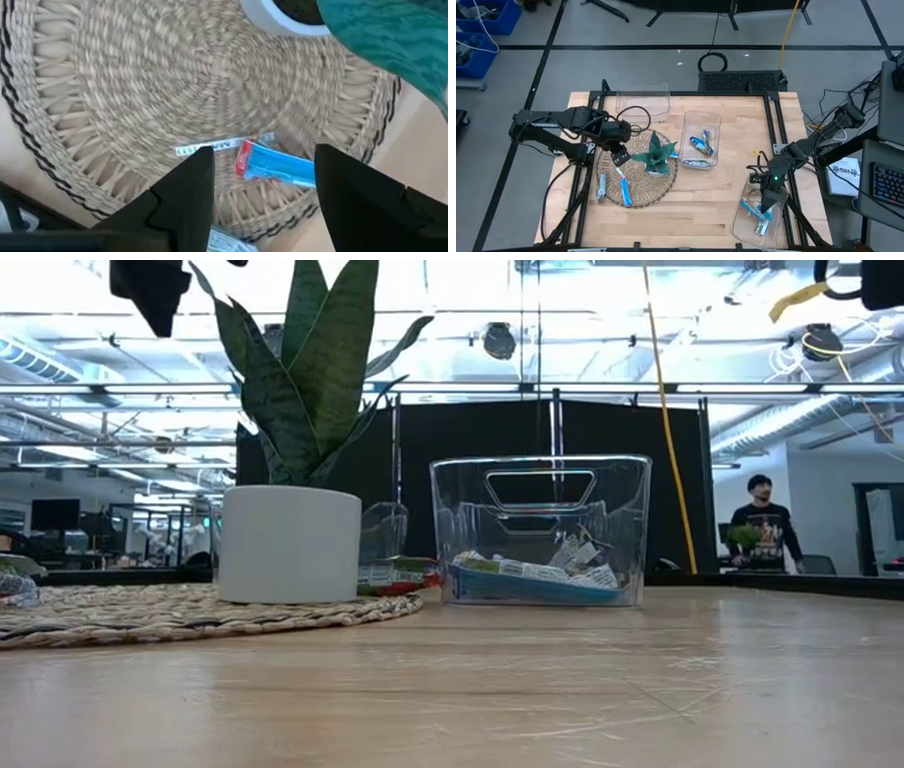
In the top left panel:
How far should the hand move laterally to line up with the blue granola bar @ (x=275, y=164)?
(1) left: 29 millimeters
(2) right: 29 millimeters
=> 2
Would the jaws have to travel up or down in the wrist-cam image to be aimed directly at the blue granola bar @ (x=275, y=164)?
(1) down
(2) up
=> 1
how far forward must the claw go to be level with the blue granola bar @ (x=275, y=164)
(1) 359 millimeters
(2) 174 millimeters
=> 2
